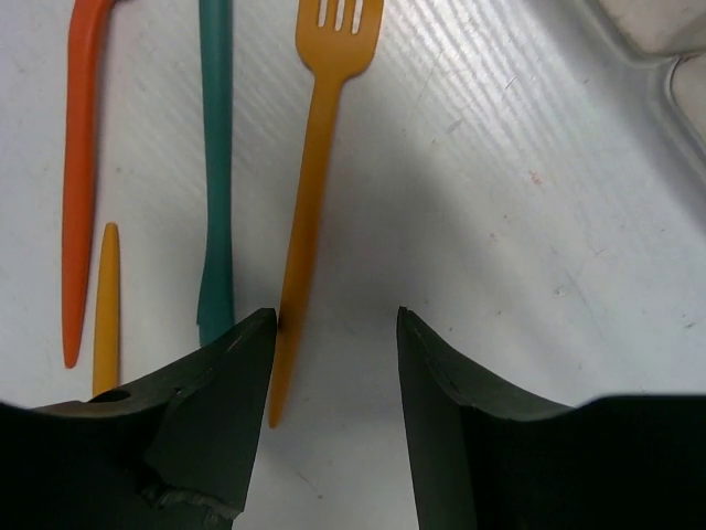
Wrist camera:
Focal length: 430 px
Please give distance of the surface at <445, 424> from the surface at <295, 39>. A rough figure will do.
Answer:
The distance is about 4 inches.
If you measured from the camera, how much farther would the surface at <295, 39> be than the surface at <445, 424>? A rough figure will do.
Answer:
Around 2 inches deeper.
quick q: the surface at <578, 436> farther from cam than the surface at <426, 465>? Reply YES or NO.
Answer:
NO
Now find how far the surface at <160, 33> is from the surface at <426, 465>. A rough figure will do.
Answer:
Roughly 5 inches in a straight line.
